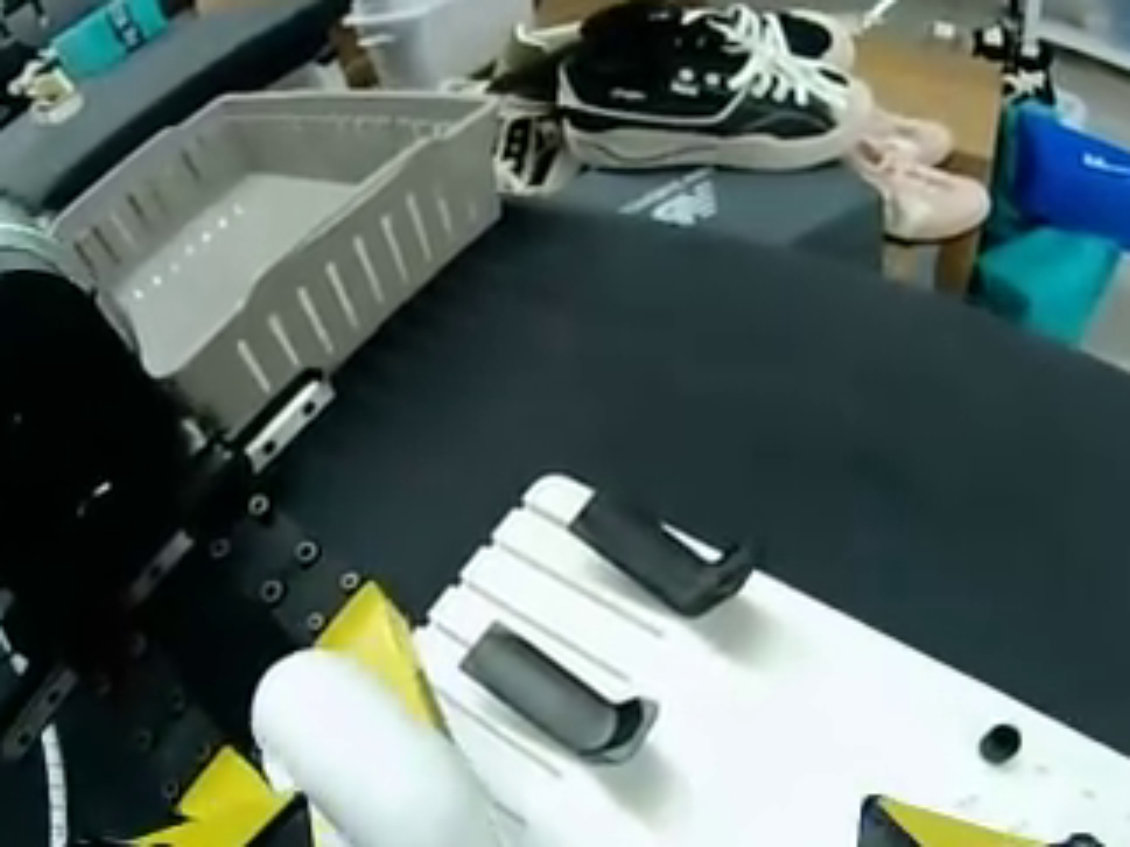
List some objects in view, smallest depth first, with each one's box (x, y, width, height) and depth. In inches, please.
1. black handle: [462, 626, 196, 137]; 9.0 in
2. black handle: [570, 494, 186, 122]; 9.8 in
3. gray plastic basket: [56, 91, 444, 339]; 19.0 in
4. black sneaker: [560, 14, 308, 158]; 22.1 in

